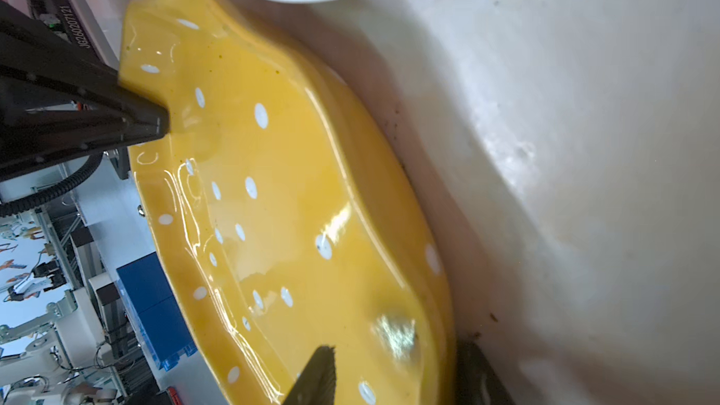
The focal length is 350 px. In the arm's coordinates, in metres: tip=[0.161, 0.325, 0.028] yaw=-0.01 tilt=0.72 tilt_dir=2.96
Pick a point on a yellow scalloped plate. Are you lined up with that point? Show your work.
Yellow scalloped plate: pixel (296, 249)
Where the gripper would land if lowered straight down: (401, 351)
Error right in the image ≈ -0.051 m
Error up in the image ≈ 0.008 m
Image right, in the arm's axes = (cos(yaw), sin(yaw)) = (cos(-0.01), sin(-0.01)) = (1.000, -0.010)
Image up, in the arm's axes = (-sin(yaw), cos(yaw)) = (0.010, 1.000)
Move = error right * image right + error up * image up = -0.051 * (1.000, -0.010) + 0.008 * (0.010, 1.000) = (-0.051, 0.009) m
New position = tip + move = (0.161, 0.325) + (-0.051, 0.009) = (0.110, 0.334) m
Length of the move = sqrt((-0.051)^2 + 0.009^2) = 0.052 m
Lined up (within 0.02 m)? 0.052 >= 0.02, so no
